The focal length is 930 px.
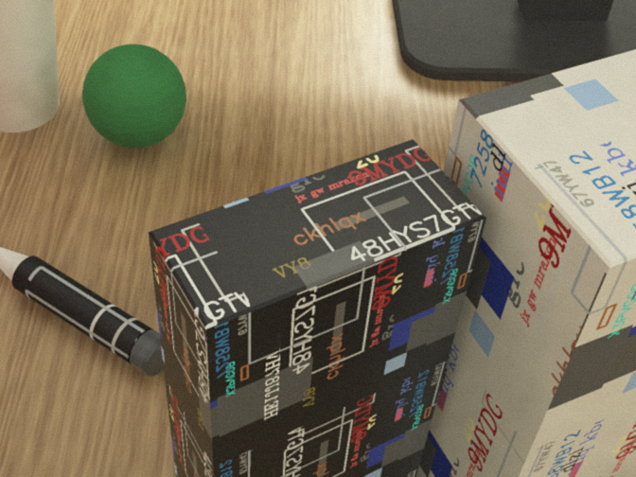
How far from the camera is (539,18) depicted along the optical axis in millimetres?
616

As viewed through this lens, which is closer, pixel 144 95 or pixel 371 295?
pixel 371 295

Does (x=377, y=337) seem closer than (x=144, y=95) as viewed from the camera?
Yes

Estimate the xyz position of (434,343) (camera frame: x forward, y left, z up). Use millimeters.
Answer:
(289, -36, -32)

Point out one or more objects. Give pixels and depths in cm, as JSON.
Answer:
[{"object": "marker", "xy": [81, 309], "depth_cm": 42.5}, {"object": "ball", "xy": [133, 96], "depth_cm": 48.5}]

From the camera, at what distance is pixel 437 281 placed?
0.866ft

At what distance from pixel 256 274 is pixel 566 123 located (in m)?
0.095

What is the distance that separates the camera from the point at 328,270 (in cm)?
23.7

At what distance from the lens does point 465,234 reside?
10.00 inches

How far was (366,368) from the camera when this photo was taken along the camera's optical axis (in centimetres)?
27.8

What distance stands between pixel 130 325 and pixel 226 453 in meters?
0.162

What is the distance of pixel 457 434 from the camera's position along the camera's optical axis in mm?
329

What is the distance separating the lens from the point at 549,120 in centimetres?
25.7

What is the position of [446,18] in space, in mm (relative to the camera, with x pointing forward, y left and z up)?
(612, -83, 143)

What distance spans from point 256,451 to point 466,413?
3.12 inches

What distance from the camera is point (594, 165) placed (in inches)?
9.69

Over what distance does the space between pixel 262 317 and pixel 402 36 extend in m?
0.400

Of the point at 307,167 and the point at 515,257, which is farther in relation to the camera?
the point at 307,167
